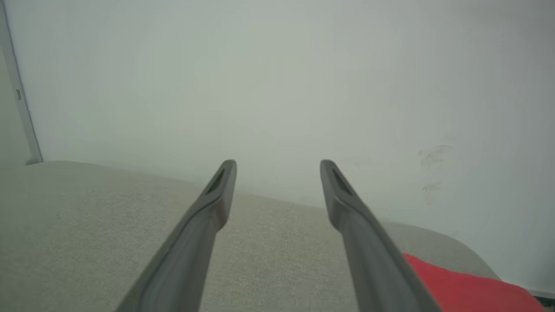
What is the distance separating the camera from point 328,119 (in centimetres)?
59.9

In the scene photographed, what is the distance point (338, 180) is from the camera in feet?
0.305

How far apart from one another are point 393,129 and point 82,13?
103.2cm

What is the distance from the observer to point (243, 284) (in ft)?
0.881

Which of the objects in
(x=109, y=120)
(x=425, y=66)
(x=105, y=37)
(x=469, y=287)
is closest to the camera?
(x=469, y=287)

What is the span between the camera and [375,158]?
1.976 feet

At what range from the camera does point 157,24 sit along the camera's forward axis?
2.046 ft

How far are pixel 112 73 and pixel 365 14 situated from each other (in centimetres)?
79.0

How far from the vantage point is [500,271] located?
62.0 centimetres

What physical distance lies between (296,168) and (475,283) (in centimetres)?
45.4

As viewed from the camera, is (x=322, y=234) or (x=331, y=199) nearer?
(x=331, y=199)

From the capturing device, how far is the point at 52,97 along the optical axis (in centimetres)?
78.1

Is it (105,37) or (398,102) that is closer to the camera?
(398,102)

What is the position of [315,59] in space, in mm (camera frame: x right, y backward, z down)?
(107, -564, -249)

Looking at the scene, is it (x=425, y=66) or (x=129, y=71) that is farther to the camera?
(x=129, y=71)

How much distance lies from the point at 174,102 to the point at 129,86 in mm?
173

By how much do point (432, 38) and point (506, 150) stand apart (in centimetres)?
35.5

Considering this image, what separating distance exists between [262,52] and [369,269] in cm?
61.5

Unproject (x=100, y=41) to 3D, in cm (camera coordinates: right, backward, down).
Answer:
(-57.1, -67.4, -36.2)

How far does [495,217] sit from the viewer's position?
0.579 m

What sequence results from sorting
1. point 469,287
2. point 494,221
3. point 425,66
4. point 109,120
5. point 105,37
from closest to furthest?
point 469,287
point 425,66
point 494,221
point 105,37
point 109,120

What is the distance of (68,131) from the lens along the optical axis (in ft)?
2.658

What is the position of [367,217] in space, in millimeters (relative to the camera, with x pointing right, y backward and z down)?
(31, -72, 22)
